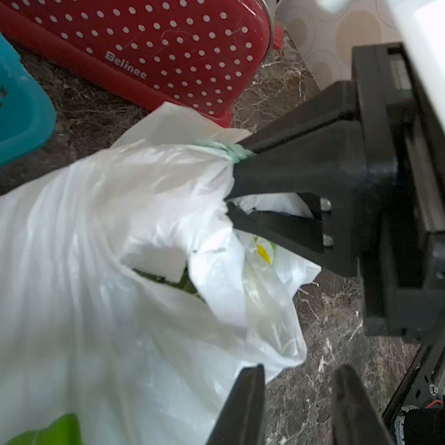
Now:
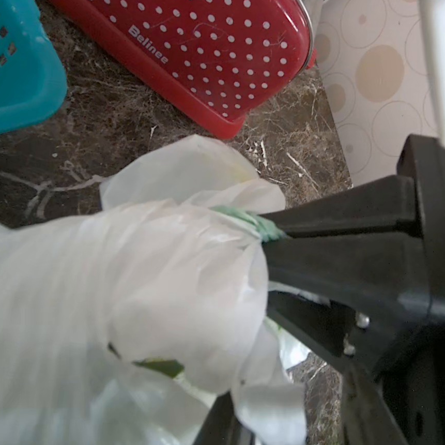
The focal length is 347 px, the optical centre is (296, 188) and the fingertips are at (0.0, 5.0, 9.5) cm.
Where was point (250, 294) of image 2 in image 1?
[205, 191]
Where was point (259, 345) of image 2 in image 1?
[214, 223]
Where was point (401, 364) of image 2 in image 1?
[374, 241]
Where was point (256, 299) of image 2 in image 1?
[211, 193]
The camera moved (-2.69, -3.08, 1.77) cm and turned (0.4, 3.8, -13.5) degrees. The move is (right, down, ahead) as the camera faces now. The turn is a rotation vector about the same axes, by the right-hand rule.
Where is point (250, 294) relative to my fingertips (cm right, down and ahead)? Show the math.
Match in image 1: (205, 191)
Lens distortion: small
With the camera's turn undone = (205, 191) rotated by (-0.4, -3.8, 13.5) degrees = (182, 169)
Shift in y = 169 − 294 = -125 px
Pixels from centre = 169 − 188 = -19 px
Depth = (focal length × move down − pixels from centre × move ahead) ÷ shift = (347 × (-3.08) − (-19) × 1.77) ÷ (-125) = (-1068.76 − (-33.63)) ÷ (-125) = -1035.13 ÷ (-125) = 8.3 cm
Right of the camera = (x − centre x) × depth ÷ focal length = (250 − 296) × 8.3 ÷ 347 = -1.1 cm
Down from the camera = (y − centre y) × depth ÷ focal length = (294 − 188) × 8.3 ÷ 347 = 2.5 cm
From the fingertips = (right, down, depth) − fingertips = (-1.1, 2.5, 8.3) − (0.0, 5.0, 9.5) = (-1.1, -2.5, -1.2) cm
Between the fingers? no
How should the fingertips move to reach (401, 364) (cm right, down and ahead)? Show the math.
Match in image 1: (374, 241)
Lens distortion: small
With the camera's turn undone = (374, 241) rotated by (-0.4, -3.8, 13.5) degrees = (336, 257)
Shift in y = 257 − 364 = -107 px
Pixels from centre = 257 − 188 = 69 px
Depth = (focal length × move down − pixels from centre × move ahead) ÷ shift = (347 × (-3.08) − 69 × 1.77) ÷ (-107) = (-1068.76 − 122.13) ÷ (-107) = -1190.89 ÷ (-107) = 11.1 cm
Right of the camera ≈ 3.4 cm
Down from the camera ≈ 5.3 cm
From the fingertips = (right, down, depth) − fingertips = (3.4, 5.3, 11.1) − (0.0, 5.0, 9.5) = (3.4, 0.3, 1.6) cm
Between the fingers? maybe
